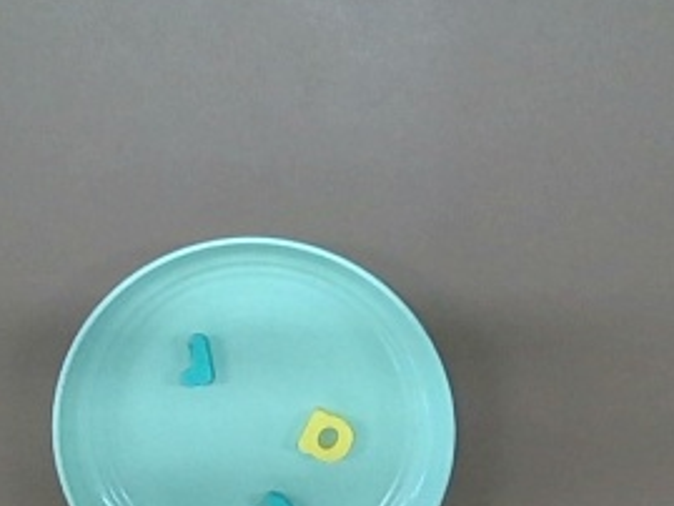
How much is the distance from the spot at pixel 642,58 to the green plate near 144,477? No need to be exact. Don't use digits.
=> Three hundred twenty-three millimetres.
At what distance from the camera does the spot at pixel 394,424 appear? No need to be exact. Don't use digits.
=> Four hundred ninety millimetres.
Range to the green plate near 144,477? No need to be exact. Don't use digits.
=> Four hundred eighty-nine millimetres.
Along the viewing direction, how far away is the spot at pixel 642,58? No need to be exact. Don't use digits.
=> Four hundred eighty-four millimetres.
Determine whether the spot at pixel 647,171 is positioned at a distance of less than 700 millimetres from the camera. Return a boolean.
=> True
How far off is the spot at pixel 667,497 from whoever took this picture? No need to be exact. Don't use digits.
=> Five hundred nine millimetres.
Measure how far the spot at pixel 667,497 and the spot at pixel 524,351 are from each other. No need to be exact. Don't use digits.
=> One hundred twelve millimetres.
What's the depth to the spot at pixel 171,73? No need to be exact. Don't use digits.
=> Four hundred seventy-five millimetres.
